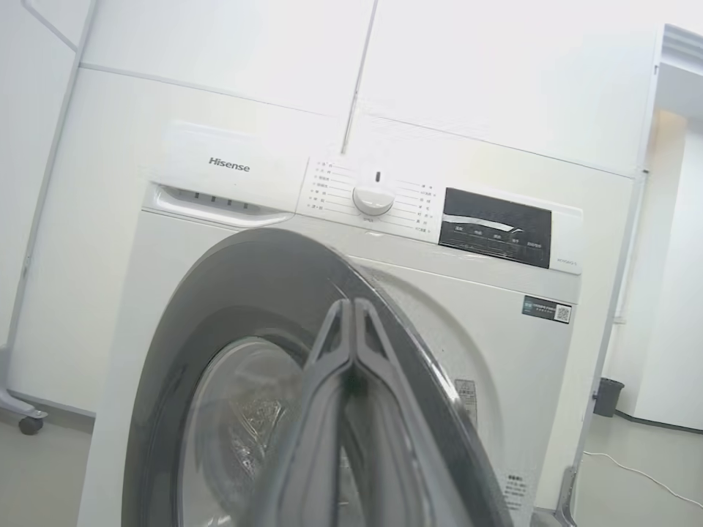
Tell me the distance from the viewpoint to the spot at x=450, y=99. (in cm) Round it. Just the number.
103
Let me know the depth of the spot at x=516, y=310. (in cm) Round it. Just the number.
46
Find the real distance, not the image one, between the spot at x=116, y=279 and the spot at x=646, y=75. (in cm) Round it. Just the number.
169
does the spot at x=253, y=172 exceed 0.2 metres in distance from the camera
Yep.
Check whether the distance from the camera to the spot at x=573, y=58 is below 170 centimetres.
Yep.
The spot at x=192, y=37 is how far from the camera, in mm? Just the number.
1036
